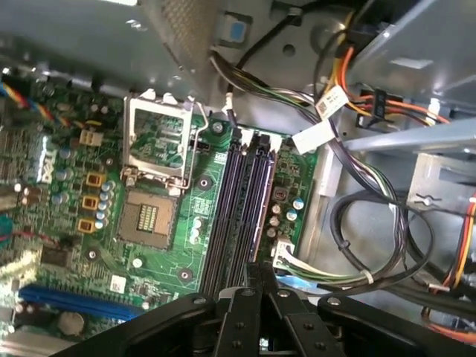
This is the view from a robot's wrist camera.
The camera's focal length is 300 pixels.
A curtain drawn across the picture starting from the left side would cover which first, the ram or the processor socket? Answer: the processor socket
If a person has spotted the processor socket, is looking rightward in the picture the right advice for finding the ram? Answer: yes
